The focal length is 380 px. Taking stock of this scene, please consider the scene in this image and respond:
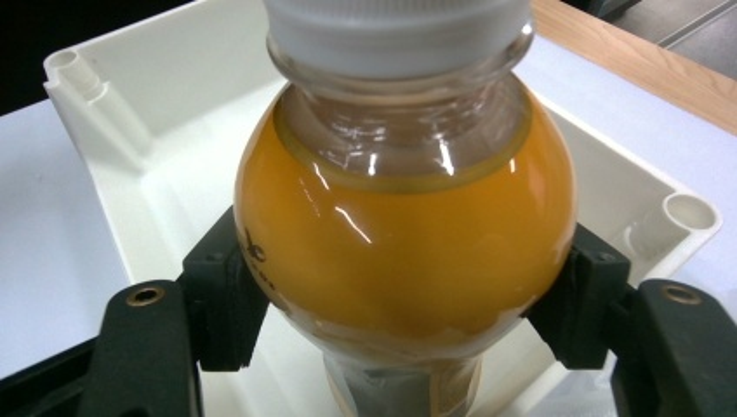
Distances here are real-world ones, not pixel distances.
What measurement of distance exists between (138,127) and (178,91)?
3.8 centimetres

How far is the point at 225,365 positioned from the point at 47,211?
0.895 ft

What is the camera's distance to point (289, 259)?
6.2 cm

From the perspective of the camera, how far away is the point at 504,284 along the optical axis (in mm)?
62

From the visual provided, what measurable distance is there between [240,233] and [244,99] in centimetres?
26.3

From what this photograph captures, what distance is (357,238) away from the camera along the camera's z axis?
5.7 cm

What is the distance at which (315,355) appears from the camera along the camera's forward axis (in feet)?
0.636

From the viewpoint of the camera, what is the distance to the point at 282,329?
204 millimetres

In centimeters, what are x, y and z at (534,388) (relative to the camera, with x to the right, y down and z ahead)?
(4.6, 4.9, 10.3)

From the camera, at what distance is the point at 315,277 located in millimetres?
60

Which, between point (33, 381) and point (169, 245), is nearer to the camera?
point (33, 381)

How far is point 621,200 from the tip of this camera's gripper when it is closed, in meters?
0.113

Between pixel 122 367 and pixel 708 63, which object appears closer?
pixel 122 367

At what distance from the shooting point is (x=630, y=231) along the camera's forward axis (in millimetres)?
161

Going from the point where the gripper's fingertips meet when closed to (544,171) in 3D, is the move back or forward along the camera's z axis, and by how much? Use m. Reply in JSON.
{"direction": "back", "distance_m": 0.048}

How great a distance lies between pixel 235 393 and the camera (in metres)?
0.185

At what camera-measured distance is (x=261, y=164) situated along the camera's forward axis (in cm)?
6.6

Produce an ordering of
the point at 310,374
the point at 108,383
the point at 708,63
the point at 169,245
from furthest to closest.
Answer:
the point at 708,63
the point at 169,245
the point at 310,374
the point at 108,383

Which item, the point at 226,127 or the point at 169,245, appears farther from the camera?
the point at 226,127

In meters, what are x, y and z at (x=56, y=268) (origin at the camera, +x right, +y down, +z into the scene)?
(-0.198, 0.038, 0.238)

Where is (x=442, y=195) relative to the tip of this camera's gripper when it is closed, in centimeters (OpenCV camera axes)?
(0.2, -0.8, -5.5)

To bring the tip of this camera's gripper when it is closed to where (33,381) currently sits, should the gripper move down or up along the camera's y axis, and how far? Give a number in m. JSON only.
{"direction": "down", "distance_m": 0.021}

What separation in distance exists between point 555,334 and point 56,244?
29.8 centimetres

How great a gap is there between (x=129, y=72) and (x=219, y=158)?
78 mm

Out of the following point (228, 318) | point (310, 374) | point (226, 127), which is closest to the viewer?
point (228, 318)

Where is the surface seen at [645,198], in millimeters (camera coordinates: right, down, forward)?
(114, -4, 154)
